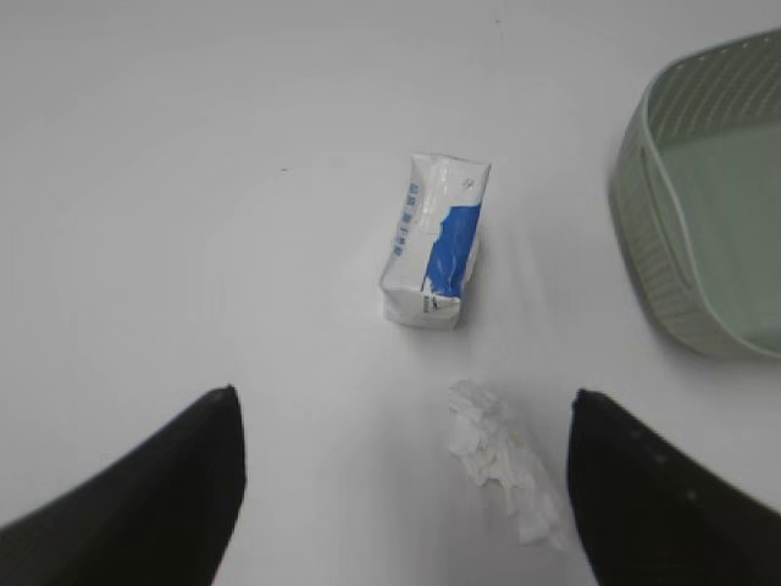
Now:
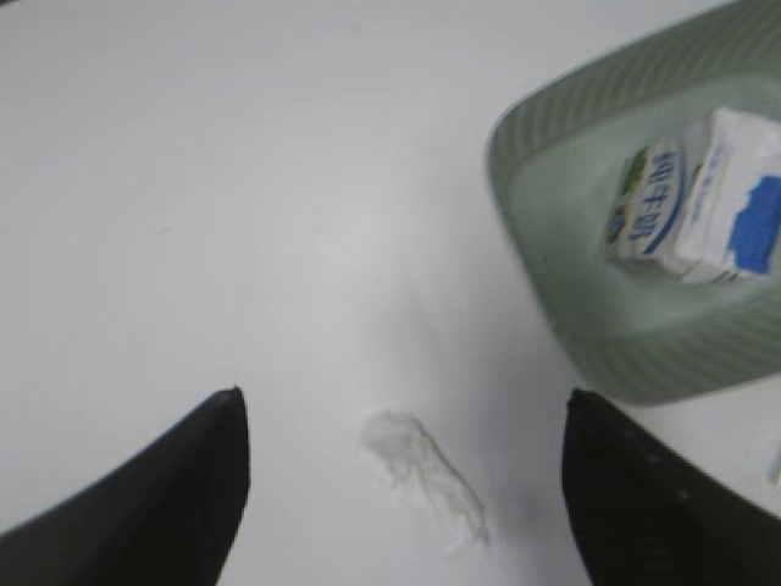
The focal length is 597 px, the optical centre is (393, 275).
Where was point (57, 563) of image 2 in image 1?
on the gripper
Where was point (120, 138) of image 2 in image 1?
[267, 72]
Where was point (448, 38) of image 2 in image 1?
[590, 39]
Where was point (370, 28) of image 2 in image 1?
[519, 19]
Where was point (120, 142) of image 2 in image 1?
[266, 75]
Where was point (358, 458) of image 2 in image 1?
[443, 412]
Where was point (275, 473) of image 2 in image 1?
[352, 414]
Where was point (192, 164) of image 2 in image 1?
[330, 105]
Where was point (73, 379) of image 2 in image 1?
[166, 283]
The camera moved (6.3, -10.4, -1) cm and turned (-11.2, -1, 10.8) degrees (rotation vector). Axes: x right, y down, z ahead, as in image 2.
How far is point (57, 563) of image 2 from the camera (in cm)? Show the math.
Match in image 1: it moves with the camera, so can't triangulate
Depth by eye: about 6.4 cm
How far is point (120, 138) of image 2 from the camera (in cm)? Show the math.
Match in image 1: (267, 72)
Lens distortion: small
With the camera's turn undone = (267, 72) rotated by (11.2, 1, -10.8) degrees = (217, -38)
Shift in y = -38 - 138 = -176 px
Pixels from centre = -38 - 275 = -313 px
Depth = (focal length * move down - pixels from centre * move ahead) / shift = (597 * (-10.4) - (-313) * (-1)) / (-176) = (-6208.8 - 313) / (-176) = -6521.8 / (-176) = 37.1 cm
